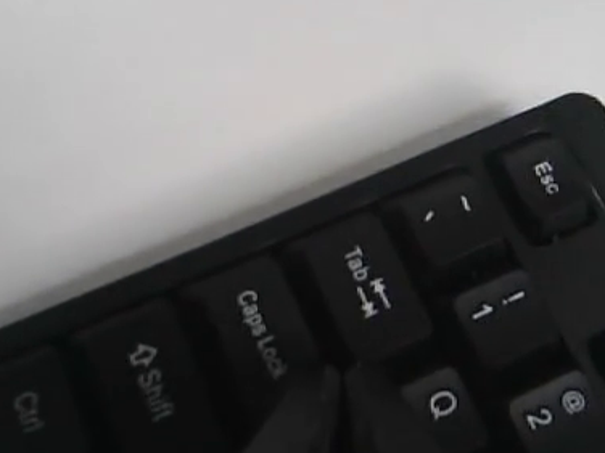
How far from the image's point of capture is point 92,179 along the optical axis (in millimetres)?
156

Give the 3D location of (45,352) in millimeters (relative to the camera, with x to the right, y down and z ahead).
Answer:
(-41, 20, 129)

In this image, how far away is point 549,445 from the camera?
4.92 inches

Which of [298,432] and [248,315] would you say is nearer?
[298,432]

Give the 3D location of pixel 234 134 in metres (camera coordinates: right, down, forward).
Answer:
(-0.014, -0.019, 0.162)

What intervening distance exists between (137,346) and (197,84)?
0.198ft

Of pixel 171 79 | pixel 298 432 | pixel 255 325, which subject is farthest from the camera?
pixel 171 79

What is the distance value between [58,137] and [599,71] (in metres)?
0.12

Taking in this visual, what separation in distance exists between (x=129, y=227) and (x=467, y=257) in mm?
64

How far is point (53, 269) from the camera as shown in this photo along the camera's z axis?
149mm

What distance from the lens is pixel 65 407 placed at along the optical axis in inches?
4.94

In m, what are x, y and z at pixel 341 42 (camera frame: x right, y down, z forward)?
(0.008, -0.039, 0.171)

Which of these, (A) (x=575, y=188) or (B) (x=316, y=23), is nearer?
(A) (x=575, y=188)

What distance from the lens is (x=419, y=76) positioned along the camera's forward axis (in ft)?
0.56

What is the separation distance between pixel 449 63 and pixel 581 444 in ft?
0.28

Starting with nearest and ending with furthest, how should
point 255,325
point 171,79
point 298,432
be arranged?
point 298,432 → point 255,325 → point 171,79

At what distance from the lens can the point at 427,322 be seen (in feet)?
0.43

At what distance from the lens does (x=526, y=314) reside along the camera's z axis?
13.2 cm

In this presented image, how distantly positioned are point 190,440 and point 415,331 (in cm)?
4.0

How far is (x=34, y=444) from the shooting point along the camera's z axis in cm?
12.4

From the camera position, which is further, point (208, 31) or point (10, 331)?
point (208, 31)

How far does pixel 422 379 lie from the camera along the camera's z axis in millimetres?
128

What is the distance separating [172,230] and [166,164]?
1.4cm
